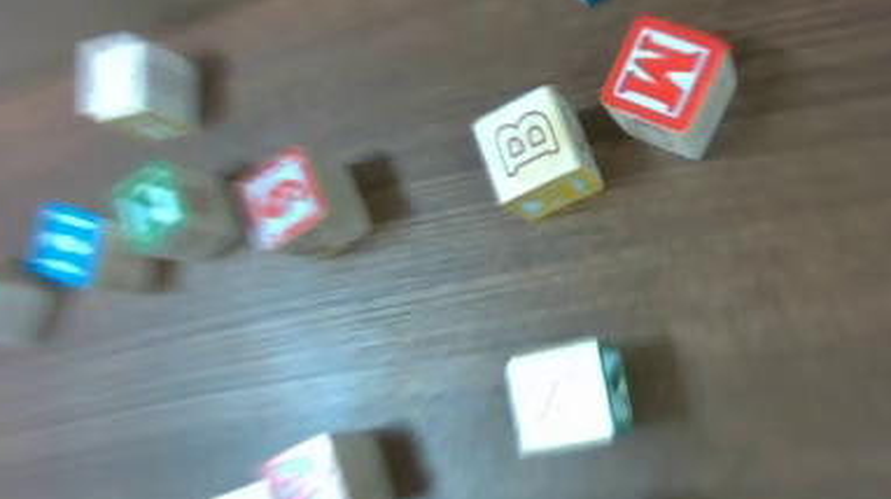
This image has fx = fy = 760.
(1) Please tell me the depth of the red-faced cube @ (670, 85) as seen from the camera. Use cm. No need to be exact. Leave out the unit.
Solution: 23
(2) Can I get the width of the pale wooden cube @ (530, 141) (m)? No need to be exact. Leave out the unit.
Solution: 0.03
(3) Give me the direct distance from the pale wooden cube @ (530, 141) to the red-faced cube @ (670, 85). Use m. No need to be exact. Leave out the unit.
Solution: 0.05
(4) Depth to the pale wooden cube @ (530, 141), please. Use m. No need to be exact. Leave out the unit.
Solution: 0.25
